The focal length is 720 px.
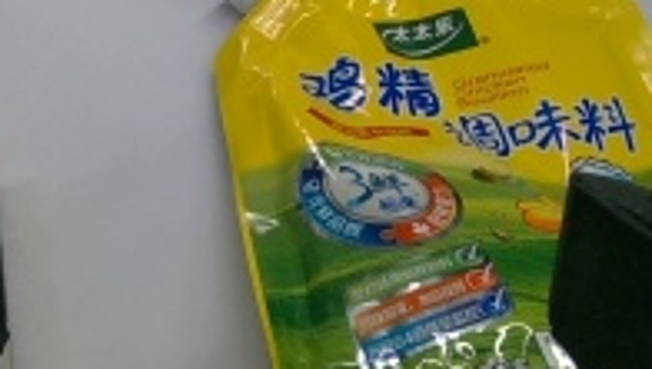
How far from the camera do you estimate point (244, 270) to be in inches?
7.59

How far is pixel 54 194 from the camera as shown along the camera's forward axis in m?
0.20

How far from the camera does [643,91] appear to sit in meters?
0.25

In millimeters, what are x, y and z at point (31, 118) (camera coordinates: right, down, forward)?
(-93, -21, 216)

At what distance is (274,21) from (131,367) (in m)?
0.12

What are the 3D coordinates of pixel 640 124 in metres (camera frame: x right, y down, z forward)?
(0.093, -0.018, 0.238)

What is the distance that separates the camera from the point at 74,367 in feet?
0.55

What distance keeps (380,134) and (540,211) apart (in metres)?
0.05

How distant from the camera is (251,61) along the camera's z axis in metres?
0.23

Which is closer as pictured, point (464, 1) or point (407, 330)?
point (407, 330)

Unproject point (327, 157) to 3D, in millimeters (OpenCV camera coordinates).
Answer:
(-1, -7, 194)

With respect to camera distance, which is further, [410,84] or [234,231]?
[410,84]

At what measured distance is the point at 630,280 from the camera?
89 mm

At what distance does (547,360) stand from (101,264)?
0.359 feet

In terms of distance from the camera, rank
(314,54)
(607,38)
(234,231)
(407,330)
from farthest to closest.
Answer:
(607,38) > (314,54) > (234,231) > (407,330)

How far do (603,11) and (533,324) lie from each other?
0.485 feet

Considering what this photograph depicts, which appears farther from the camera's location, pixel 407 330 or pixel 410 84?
pixel 410 84

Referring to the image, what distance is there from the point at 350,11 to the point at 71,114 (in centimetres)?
10.2

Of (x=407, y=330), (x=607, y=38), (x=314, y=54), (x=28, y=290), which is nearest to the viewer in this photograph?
(x=407, y=330)

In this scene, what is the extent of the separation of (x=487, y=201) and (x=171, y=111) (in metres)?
0.10

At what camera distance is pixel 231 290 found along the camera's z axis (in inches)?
7.41

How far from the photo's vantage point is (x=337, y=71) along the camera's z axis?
0.23m

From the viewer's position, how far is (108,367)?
17.0 centimetres
